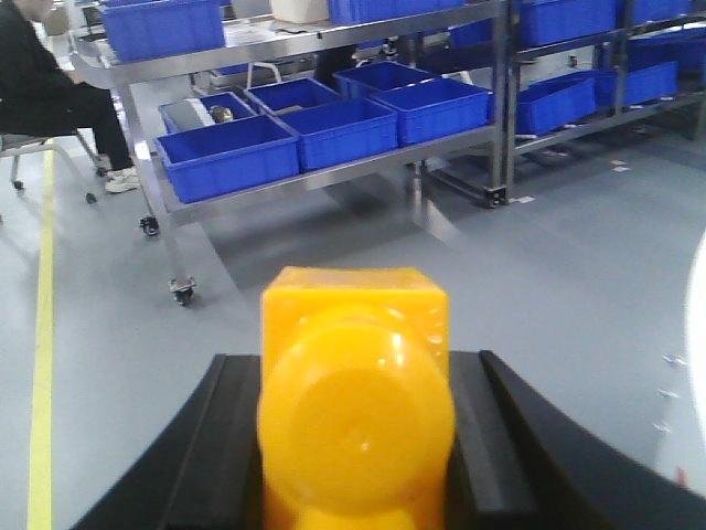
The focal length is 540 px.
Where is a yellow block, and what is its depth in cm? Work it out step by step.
Position in the image: (356, 403)
Edge pixels: (260, 398), (451, 398)
Size in pixels = 451 - 260 = 191 px
Physical size ≈ 2.9 cm
Depth = focal length * physical size / size in pixels = 540 * 2.9 / 191 = 8.2 cm
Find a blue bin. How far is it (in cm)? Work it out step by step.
Position in the image: (214, 160)
Edge pixels: (166, 172), (295, 139)
Size in pixels = sqrt((295 - 166)^2 + (172 - 139)^2) = 133 px
Physical size ≈ 46.3 cm
Depth = focal length * physical size / size in pixels = 540 * 46.3 / 133 = 188.0 cm
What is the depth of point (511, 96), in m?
2.298
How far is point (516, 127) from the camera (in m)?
2.666
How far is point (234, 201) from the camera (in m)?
1.949
